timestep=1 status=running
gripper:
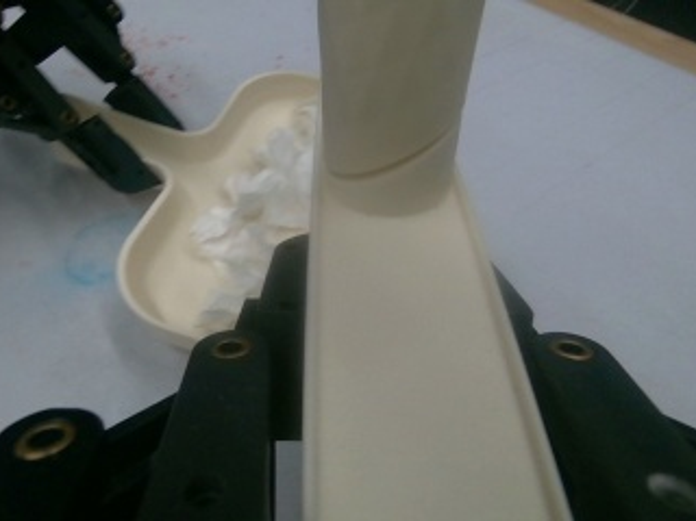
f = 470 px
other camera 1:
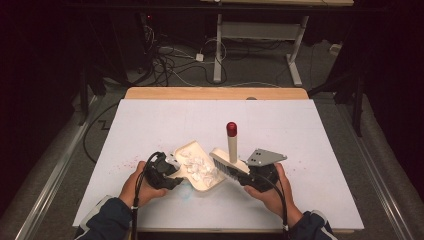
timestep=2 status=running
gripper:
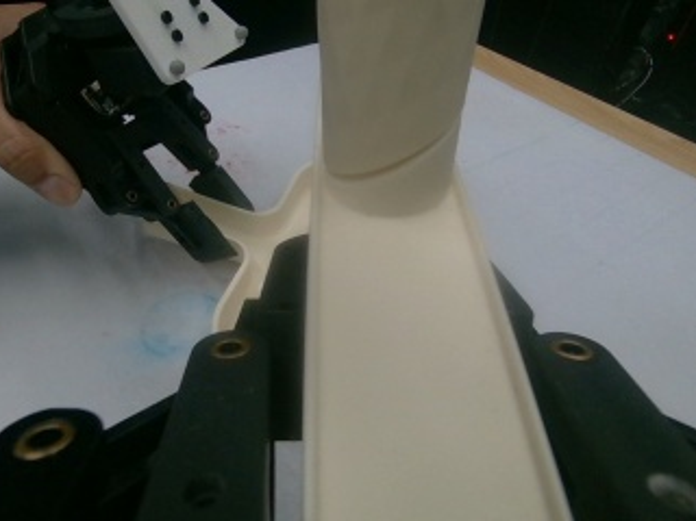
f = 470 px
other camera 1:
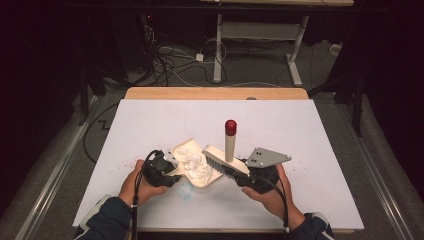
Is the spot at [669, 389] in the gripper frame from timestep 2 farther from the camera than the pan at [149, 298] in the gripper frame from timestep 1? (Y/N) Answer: Y.
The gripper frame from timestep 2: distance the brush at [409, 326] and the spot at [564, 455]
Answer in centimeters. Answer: 2.8 centimetres.
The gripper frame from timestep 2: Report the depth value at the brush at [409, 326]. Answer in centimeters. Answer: 7.8 centimetres.
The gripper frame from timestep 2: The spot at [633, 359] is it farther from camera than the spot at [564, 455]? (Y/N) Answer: Y.
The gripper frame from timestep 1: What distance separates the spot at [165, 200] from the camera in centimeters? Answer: 20.9 centimetres.
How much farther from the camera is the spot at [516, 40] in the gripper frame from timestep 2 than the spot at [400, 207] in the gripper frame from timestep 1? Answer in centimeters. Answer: 129.7 centimetres.
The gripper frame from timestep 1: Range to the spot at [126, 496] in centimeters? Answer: 6.3 centimetres.
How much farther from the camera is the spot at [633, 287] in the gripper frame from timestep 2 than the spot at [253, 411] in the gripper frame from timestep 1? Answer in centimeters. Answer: 23.1 centimetres.
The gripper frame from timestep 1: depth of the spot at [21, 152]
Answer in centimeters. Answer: 26.2 centimetres.
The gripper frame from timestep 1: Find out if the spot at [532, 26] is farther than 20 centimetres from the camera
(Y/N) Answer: Y.
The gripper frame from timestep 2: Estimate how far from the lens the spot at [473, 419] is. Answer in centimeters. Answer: 6.6 centimetres.
